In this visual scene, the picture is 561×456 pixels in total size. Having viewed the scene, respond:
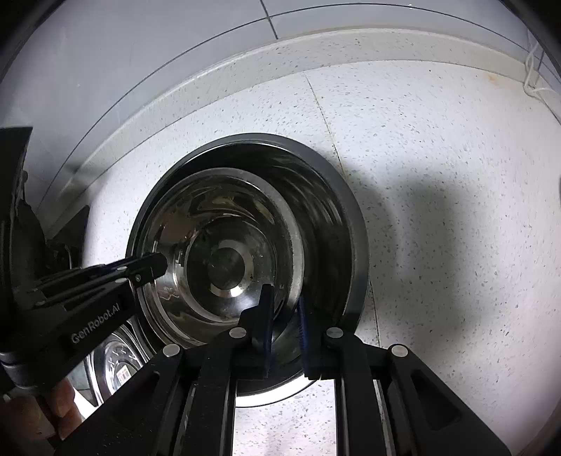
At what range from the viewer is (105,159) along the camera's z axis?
0.931ft

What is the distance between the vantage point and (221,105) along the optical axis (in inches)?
9.59

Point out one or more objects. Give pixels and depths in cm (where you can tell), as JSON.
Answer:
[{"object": "raised ledge", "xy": [316, 49]}, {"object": "larger steel bowl", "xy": [330, 225], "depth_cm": 13.4}, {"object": "smaller steel bowl", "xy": [224, 267], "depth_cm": 17.2}]

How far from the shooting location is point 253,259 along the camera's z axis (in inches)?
6.63

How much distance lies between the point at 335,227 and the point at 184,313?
0.435ft

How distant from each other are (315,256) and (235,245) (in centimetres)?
7.1

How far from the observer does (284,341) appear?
11.8 cm

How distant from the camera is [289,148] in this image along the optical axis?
0.451 feet

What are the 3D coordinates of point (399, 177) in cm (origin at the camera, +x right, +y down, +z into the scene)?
(9.9, -5.0, 15.7)

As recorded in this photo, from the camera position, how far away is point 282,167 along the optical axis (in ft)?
0.490

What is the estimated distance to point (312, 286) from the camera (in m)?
0.128

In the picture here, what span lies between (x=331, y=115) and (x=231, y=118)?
0.120m

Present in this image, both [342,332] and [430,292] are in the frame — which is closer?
[342,332]

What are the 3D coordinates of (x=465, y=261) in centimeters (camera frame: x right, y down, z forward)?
(14.8, 2.0, 12.4)

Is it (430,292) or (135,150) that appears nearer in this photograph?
(430,292)

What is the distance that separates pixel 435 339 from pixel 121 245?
1.151 ft

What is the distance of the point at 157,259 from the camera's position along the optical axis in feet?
0.442

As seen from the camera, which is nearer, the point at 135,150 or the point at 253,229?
the point at 253,229
